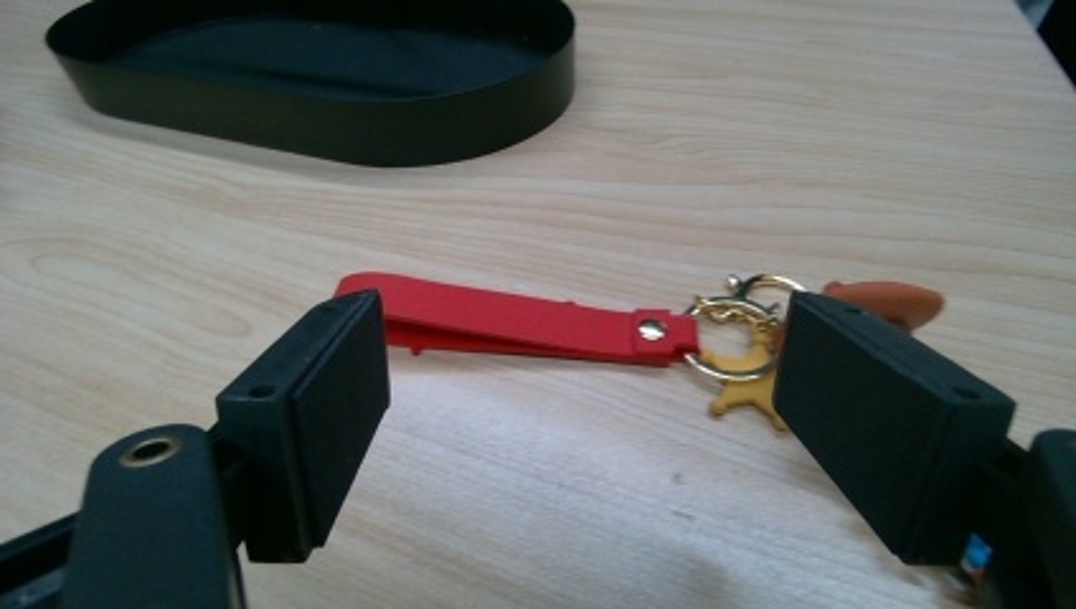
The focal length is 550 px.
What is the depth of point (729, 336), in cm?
16.2
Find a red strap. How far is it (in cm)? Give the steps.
Location: (442, 315)
Edges: (512, 354), (519, 296)
Apparent size = sqrt((519 - 512)^2 + (354 - 296)^2) = 58 px
True size ≈ 1.7 cm
Distance = focal length * true size / apparent size = 550 * 1.7 / 58 = 16.1 cm
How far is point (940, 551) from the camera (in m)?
0.069
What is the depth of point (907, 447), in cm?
6.9
